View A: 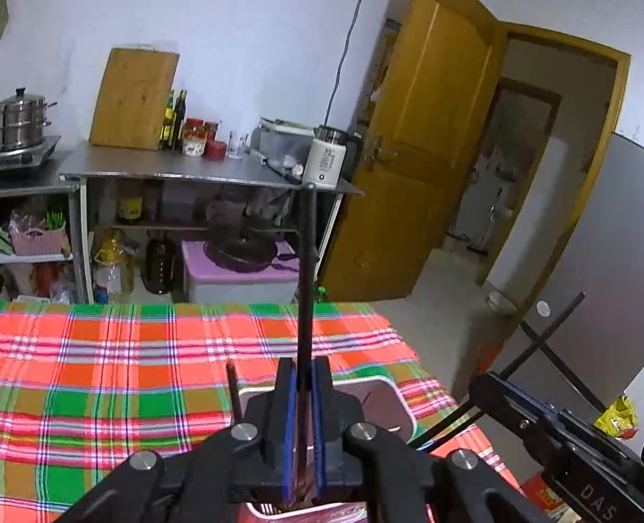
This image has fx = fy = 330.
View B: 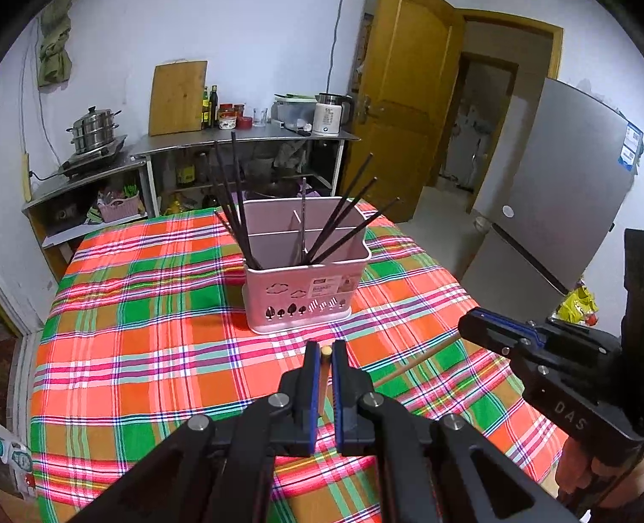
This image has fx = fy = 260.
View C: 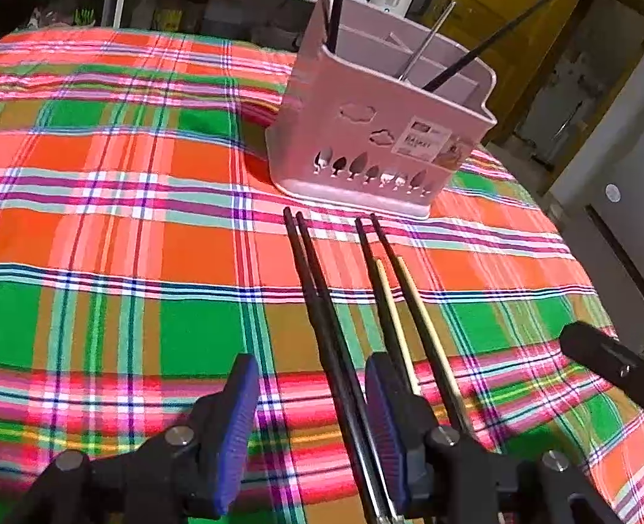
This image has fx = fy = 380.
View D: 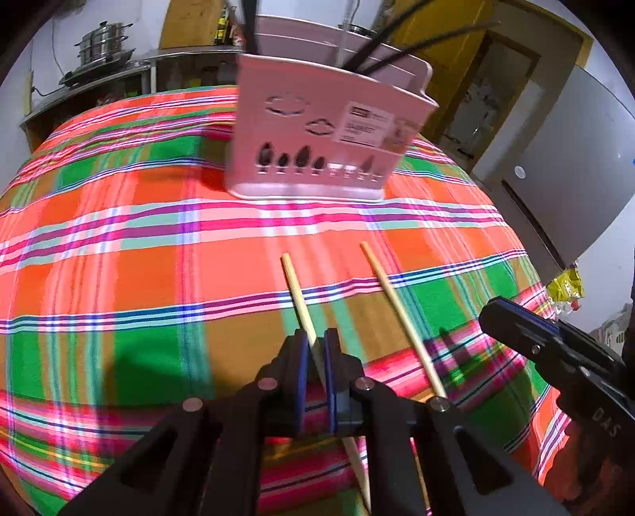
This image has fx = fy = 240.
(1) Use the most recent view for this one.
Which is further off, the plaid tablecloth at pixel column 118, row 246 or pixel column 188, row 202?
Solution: Pixel column 188, row 202.
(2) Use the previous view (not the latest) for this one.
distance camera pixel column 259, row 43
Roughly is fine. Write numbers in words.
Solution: Four feet.
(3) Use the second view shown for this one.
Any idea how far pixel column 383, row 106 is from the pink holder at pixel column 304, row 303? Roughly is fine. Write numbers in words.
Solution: Five feet.
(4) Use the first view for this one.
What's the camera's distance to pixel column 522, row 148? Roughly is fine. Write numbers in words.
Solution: Ten feet.
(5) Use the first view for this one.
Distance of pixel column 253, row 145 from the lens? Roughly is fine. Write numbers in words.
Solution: Five feet.
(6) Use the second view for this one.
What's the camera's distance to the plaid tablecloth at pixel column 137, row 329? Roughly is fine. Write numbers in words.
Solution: One foot.
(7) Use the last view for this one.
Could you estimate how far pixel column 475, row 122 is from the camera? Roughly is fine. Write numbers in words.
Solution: Eight feet.
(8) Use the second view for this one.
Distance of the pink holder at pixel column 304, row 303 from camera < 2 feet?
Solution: Yes.
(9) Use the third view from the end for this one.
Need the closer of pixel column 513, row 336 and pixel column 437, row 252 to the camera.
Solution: Pixel column 513, row 336.
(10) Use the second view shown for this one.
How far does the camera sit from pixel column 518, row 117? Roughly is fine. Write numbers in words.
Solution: Six feet.
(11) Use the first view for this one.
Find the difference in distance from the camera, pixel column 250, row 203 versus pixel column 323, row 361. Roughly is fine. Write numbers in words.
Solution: Five feet.
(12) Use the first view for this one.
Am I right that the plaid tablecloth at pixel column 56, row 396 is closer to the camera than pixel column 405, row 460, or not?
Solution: No.
